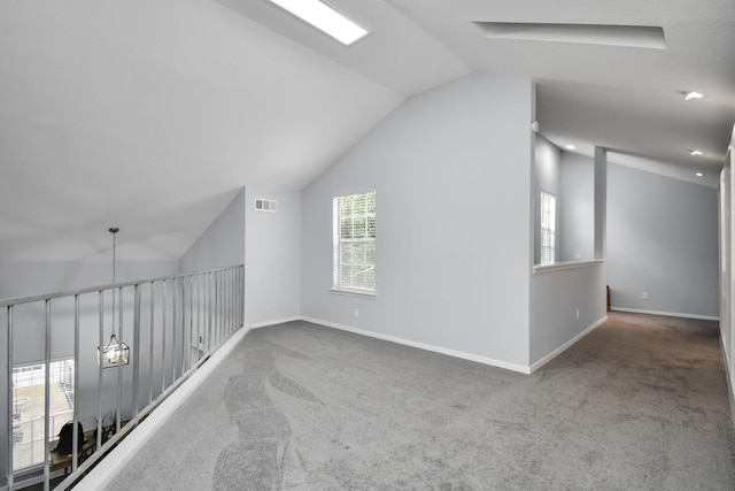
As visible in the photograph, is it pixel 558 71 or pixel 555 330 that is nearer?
pixel 558 71

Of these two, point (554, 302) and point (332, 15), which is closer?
point (332, 15)

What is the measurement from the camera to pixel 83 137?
3.50 metres

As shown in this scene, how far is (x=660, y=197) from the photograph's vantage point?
667cm

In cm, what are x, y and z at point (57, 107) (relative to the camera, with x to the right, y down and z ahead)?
(-256, -114, 314)

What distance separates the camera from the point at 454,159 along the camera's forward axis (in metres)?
4.20

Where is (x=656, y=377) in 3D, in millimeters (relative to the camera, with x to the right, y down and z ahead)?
(2641, 1208, 3471)

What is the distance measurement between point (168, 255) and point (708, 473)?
282 inches

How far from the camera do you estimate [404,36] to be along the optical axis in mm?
3225

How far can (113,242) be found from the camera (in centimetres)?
555

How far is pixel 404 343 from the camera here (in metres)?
4.64

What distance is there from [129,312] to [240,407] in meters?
4.83

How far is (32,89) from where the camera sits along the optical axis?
293cm

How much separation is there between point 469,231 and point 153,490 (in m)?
3.35

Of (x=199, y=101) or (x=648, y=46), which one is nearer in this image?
(x=648, y=46)

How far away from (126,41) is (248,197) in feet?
8.80

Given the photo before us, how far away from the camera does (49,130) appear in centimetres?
331

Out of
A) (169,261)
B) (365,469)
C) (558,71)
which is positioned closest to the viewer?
(365,469)

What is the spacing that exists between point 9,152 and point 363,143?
3697 mm

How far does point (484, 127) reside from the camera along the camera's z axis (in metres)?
3.95

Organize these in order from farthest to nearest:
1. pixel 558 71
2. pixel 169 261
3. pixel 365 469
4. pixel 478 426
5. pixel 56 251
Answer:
pixel 169 261, pixel 56 251, pixel 558 71, pixel 478 426, pixel 365 469

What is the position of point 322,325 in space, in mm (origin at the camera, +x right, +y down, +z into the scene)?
(-677, 1200, 5664)

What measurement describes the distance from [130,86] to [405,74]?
2.59m
